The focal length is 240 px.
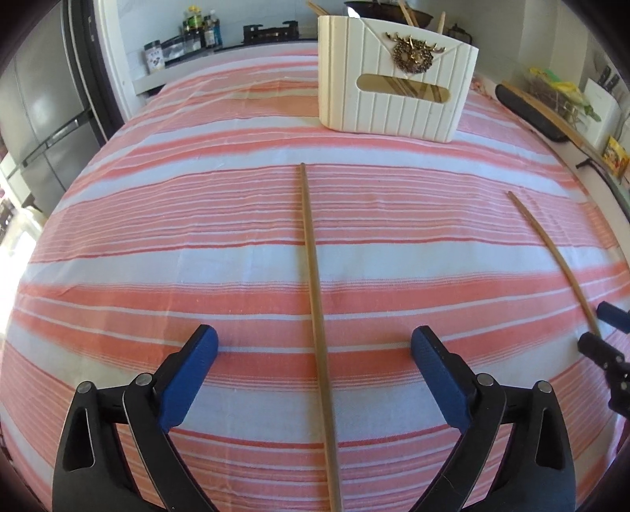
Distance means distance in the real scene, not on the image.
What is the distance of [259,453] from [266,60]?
67.1 centimetres

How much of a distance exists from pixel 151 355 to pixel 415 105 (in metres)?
0.292

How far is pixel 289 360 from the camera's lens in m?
0.106

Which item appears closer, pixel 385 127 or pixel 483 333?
pixel 483 333

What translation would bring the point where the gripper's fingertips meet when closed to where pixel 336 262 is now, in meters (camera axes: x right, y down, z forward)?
(0.014, -0.034, 0.005)

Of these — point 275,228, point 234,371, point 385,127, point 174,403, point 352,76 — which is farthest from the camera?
point 385,127

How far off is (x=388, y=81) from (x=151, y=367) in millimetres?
281

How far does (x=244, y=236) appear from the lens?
147mm

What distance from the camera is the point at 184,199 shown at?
0.556 feet

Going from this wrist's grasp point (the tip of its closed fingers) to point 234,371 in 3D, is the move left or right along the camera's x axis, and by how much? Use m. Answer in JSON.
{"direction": "left", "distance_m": 0.037}

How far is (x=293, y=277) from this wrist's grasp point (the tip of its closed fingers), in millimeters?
28

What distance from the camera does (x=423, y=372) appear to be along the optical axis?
3.57 inches

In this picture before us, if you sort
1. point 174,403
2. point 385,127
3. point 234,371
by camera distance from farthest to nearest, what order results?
point 385,127, point 234,371, point 174,403

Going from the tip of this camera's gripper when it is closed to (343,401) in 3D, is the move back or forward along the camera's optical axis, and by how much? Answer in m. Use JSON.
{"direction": "back", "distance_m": 0.035}

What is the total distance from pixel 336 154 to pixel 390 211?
7.5 centimetres

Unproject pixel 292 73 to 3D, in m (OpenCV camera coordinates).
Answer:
(-0.040, -0.364, 0.369)

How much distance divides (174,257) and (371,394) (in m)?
0.138

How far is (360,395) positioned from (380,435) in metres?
0.022

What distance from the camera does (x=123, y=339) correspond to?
0.349ft

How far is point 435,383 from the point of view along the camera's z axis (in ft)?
0.258

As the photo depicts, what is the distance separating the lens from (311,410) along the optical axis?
0.093 meters

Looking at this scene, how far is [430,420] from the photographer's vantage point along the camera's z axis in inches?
3.40

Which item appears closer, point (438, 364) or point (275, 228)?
point (438, 364)

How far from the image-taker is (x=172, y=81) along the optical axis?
45.1 centimetres

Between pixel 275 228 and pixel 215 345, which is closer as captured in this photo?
pixel 215 345

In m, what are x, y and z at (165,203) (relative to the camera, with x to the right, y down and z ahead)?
(-0.120, -0.047, 0.168)

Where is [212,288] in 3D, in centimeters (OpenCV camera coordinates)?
(-5.6, 1.5, 12.7)
